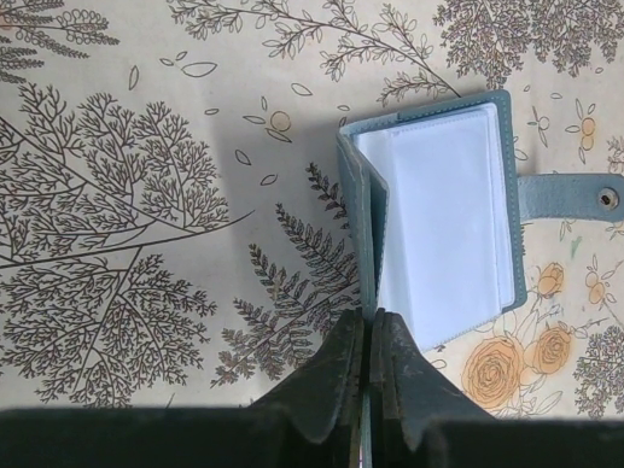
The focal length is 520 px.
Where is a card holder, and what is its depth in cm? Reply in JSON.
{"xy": [438, 199], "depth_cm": 21.3}
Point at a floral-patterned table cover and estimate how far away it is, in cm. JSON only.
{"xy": [111, 101], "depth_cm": 16.1}
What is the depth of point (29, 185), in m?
0.15
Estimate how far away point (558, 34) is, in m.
0.25
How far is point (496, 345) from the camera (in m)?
0.26
